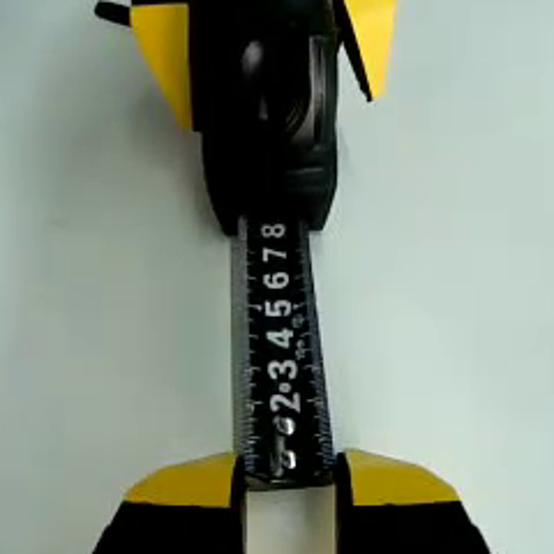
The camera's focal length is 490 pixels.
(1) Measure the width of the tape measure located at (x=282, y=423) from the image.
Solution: 2.4 centimetres.
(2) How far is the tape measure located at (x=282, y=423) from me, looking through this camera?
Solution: 11.9 centimetres.
